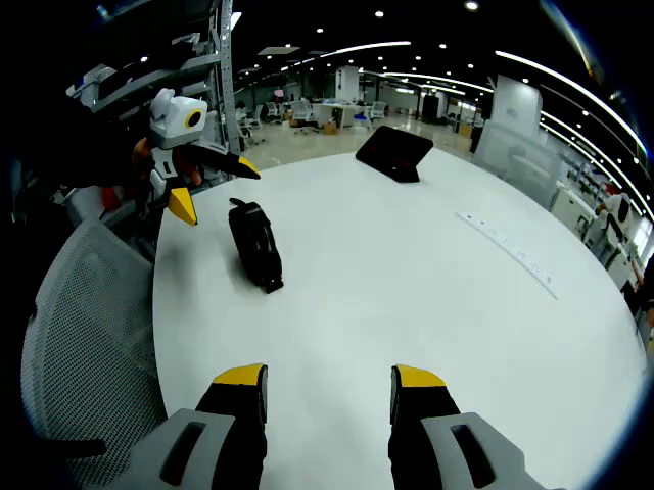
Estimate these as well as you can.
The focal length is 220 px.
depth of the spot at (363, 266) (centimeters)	27.8
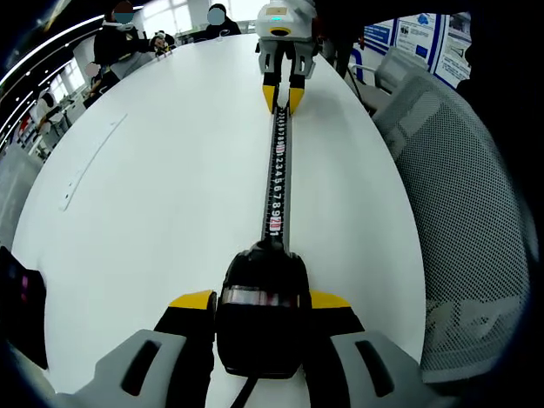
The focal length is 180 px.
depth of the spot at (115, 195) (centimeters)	20.1
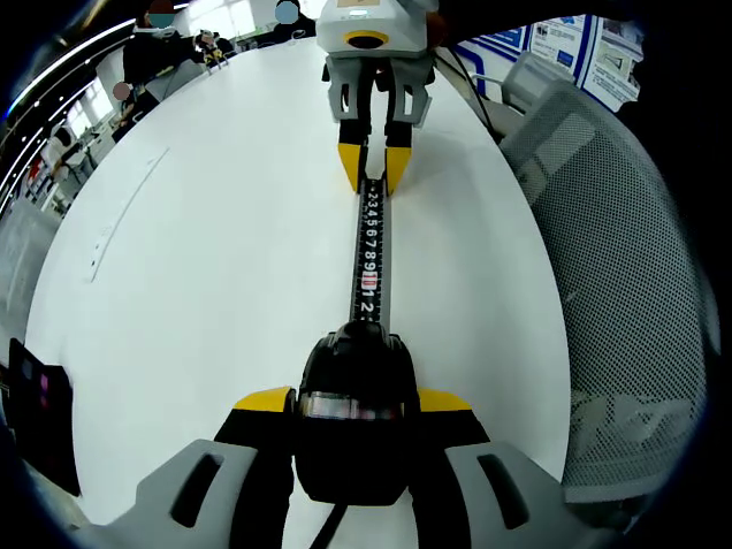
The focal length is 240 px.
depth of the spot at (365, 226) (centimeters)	20.3
